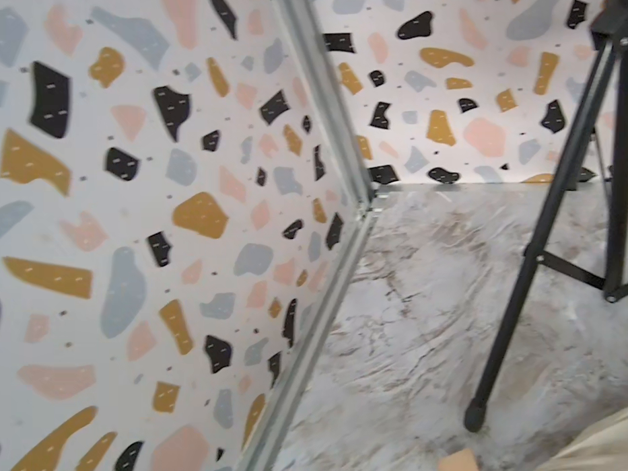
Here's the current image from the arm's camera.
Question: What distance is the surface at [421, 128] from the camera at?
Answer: 60.0 cm

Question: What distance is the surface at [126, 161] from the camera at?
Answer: 40.8 cm

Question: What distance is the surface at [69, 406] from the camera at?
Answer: 37.3 cm

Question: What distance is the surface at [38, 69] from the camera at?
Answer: 35.8 cm

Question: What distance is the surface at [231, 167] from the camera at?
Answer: 50.1 cm

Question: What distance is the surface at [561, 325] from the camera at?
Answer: 40.1 cm

